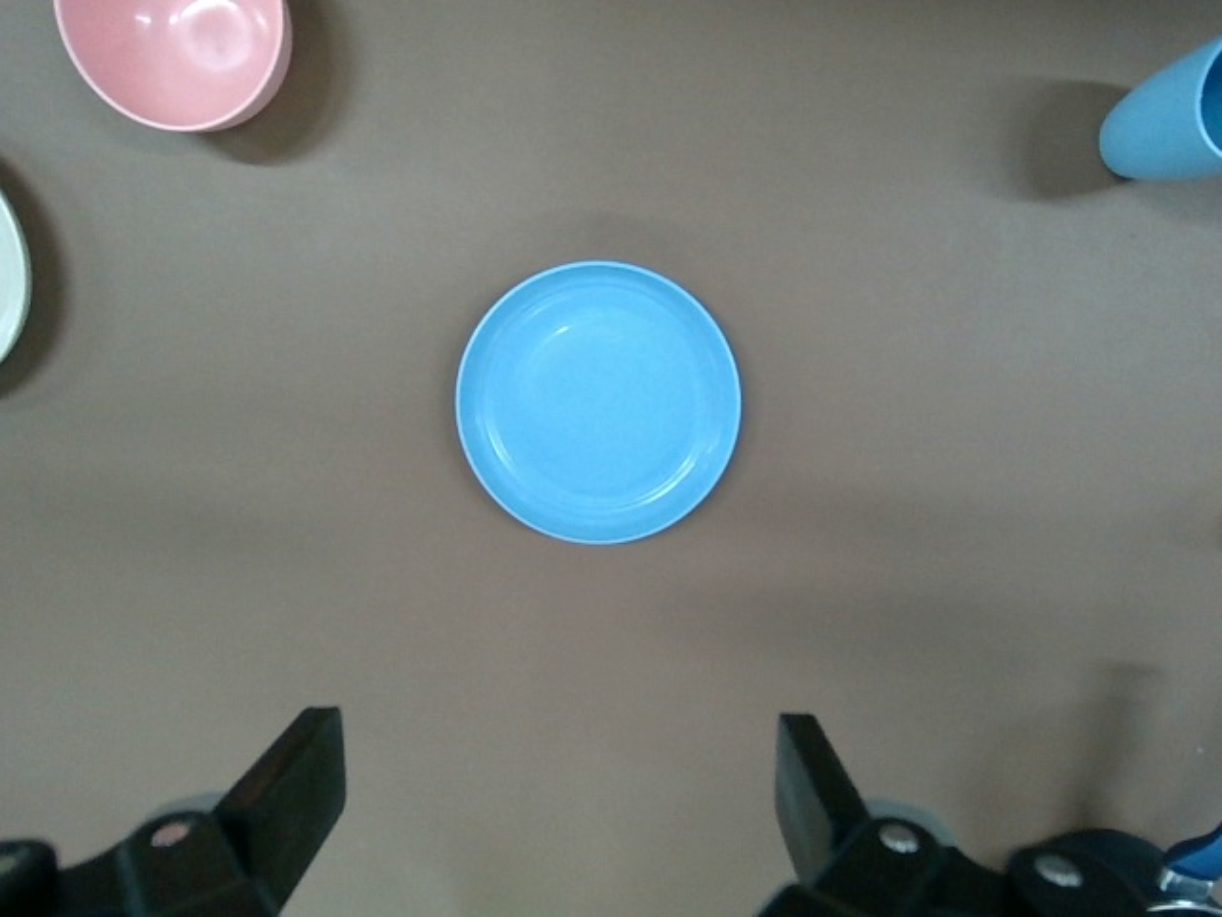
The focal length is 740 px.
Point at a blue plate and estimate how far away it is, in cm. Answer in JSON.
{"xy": [600, 396], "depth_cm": 53.2}
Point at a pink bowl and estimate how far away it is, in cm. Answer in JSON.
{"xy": [180, 65], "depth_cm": 48.0}
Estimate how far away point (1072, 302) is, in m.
0.517
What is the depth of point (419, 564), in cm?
56.2
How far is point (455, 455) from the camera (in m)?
0.545
